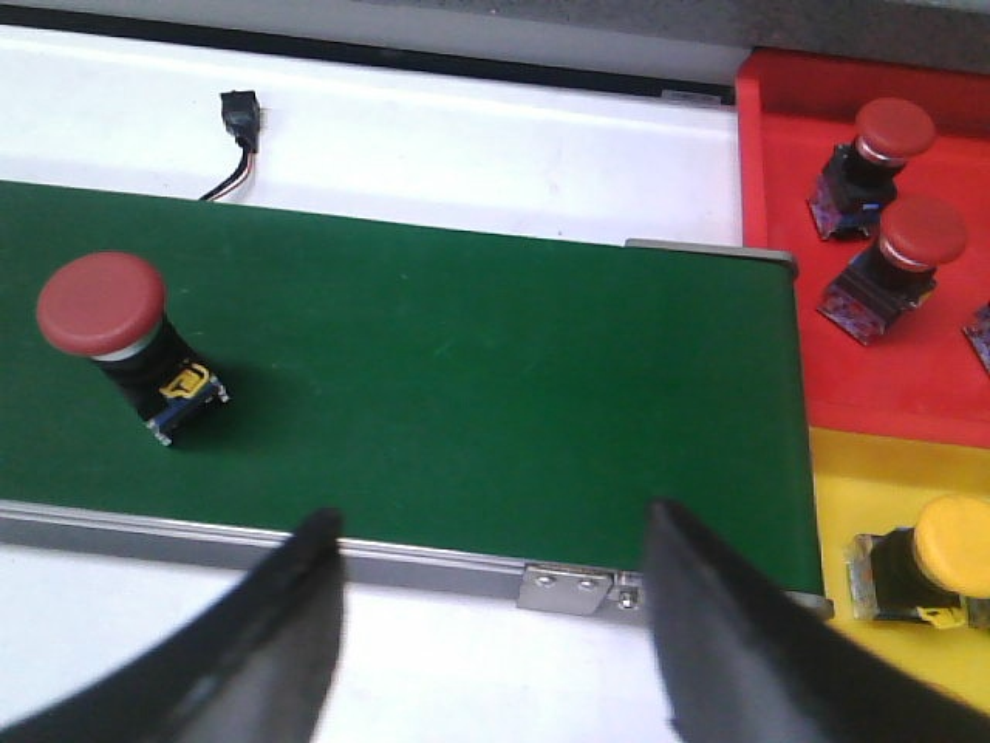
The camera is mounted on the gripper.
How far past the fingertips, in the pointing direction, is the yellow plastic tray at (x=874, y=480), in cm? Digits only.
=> 22.5
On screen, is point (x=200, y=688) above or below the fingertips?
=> below
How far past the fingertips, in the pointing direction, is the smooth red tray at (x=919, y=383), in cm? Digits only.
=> 26.7
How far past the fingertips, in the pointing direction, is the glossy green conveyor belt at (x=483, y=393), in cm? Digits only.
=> 18.8
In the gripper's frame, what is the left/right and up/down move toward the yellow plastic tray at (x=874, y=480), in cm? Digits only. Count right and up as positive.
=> [17.9, -11.4]
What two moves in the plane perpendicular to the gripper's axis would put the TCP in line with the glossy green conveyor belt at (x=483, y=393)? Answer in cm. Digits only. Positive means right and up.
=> [-0.7, -5.4]
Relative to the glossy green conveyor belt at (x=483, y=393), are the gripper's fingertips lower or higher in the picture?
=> lower
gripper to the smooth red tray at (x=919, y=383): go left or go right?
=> right
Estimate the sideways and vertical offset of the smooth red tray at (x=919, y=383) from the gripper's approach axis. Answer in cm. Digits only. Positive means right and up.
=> [21.5, -8.1]
